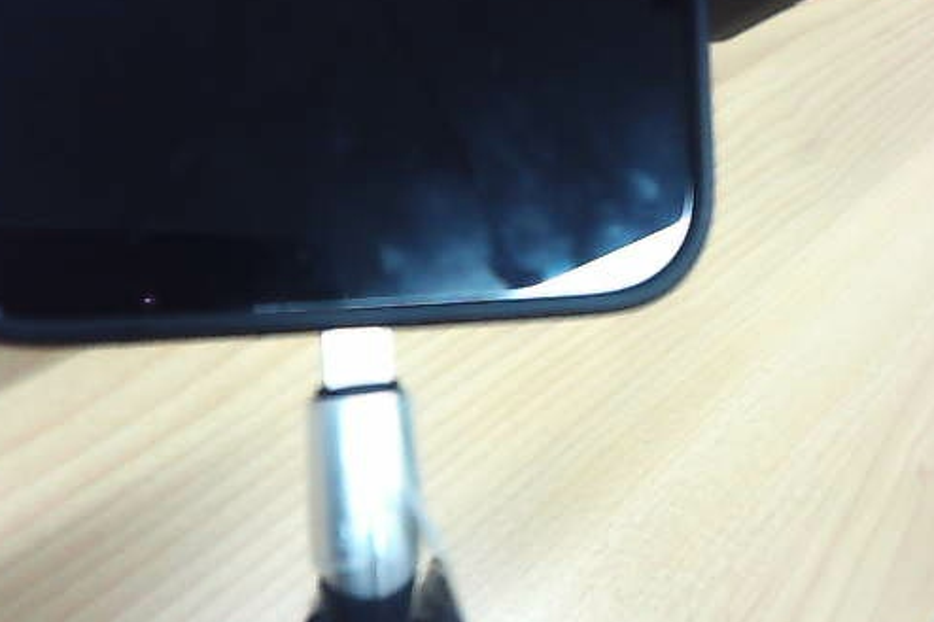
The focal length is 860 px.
The distance separating the charging port @ <358, 318> from the fingertips is 0.034 meters.
